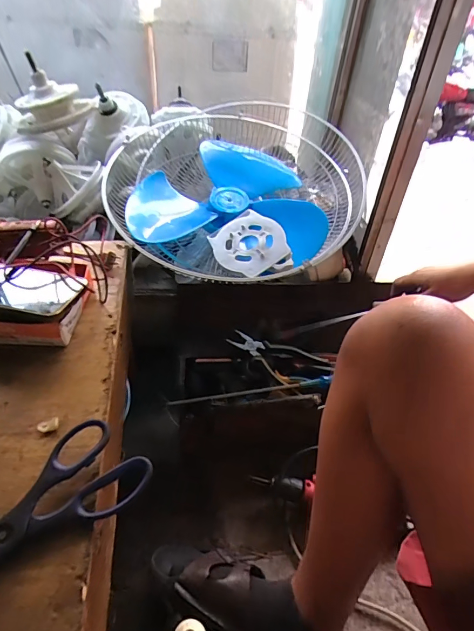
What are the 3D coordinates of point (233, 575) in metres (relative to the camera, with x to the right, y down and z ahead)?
(-0.005, 0.340, 0.513)

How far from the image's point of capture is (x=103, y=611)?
0.365 m

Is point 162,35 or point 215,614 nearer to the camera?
point 215,614

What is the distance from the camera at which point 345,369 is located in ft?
1.150

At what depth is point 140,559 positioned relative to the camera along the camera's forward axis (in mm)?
578

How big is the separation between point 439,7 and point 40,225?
62.8 cm

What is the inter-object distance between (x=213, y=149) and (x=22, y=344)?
54.6cm

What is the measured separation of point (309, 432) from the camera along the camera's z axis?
70.7 cm

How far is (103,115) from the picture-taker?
824 millimetres

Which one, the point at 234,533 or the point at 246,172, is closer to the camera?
the point at 234,533

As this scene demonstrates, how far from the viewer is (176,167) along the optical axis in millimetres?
885

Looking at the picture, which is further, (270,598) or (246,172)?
(246,172)

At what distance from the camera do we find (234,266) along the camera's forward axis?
0.626 meters

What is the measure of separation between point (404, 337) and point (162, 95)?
1093 mm

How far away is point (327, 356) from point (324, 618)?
42.1 centimetres

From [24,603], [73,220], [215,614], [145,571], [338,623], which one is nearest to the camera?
[24,603]

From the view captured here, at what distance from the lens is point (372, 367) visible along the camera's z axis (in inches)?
12.67

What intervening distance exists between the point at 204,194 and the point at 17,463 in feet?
2.458

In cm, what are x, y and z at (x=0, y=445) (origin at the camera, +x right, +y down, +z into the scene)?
(-23.2, 12.7, 38.5)

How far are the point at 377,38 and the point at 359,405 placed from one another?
2.409 feet

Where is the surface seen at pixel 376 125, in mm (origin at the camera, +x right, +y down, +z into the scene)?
(287, -393, 814)

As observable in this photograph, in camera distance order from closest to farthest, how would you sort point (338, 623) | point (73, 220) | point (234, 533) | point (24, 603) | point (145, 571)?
1. point (24, 603)
2. point (338, 623)
3. point (145, 571)
4. point (234, 533)
5. point (73, 220)

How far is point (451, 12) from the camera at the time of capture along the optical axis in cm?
52.7
